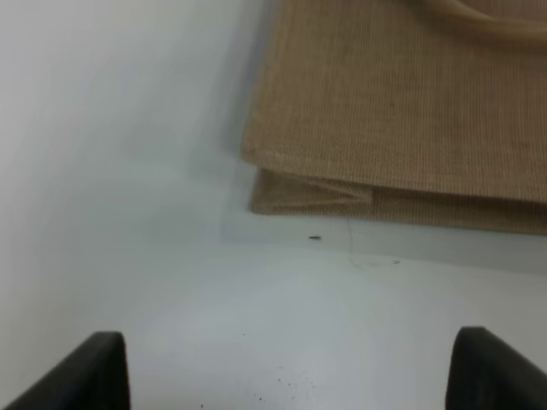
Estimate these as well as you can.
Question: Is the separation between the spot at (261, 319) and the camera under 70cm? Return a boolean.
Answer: True

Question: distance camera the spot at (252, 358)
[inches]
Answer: 14.3in from the camera.

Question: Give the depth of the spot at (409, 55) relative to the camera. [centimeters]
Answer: Depth: 42.0cm.

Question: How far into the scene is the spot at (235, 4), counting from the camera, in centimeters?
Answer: Approximately 53.3cm.

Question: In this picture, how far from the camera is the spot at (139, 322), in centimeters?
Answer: About 37.8cm from the camera.

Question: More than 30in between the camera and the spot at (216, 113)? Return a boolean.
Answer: False

